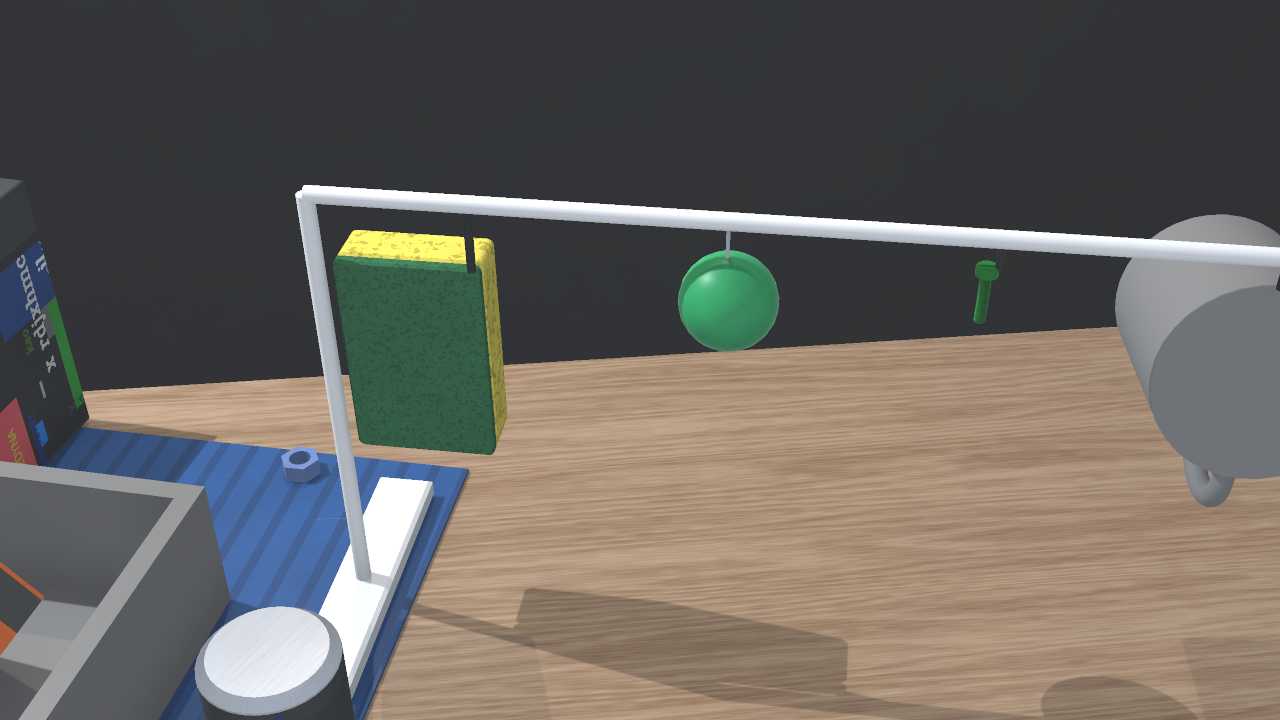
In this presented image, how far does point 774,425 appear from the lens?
855mm

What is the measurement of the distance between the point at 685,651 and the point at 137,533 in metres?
0.276

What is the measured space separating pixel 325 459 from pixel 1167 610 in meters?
0.467

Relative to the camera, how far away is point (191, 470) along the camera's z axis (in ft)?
2.684

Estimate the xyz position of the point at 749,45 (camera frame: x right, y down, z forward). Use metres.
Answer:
(0.082, -0.237, 1.073)

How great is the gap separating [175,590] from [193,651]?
1.67 inches

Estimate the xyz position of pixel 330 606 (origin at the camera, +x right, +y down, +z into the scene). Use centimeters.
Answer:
(-15.4, 12.3, 71.1)

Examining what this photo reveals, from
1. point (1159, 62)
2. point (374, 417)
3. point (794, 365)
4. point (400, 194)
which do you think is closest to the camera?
point (400, 194)

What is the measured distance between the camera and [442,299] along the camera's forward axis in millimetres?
623

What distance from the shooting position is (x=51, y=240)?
3.624ft

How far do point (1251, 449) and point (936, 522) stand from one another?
21.7 centimetres

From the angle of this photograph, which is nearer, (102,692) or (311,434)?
(102,692)

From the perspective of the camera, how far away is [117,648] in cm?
62.2

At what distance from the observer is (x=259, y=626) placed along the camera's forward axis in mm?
531

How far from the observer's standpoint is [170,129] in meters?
1.063

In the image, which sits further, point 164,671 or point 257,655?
point 164,671

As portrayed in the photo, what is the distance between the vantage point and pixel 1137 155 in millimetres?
1163
